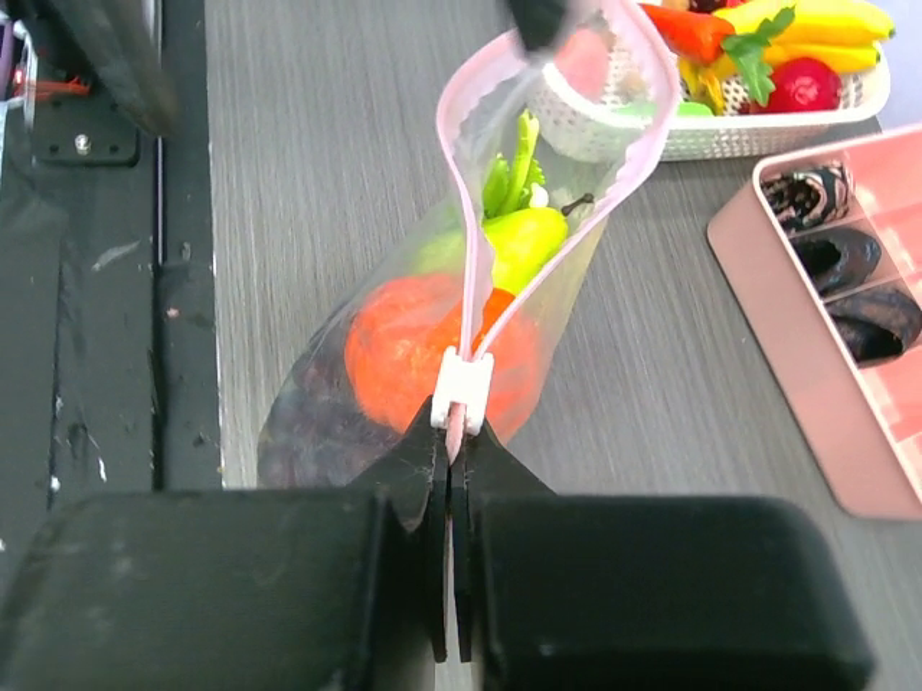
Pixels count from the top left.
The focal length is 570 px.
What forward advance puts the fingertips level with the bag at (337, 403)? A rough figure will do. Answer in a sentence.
Along the tool axis, the bag at (337, 403) sits beyond the tool tip by 5 cm.

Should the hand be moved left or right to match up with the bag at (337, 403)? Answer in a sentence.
Compared with the jaws, the bag at (337, 403) is off to the left.

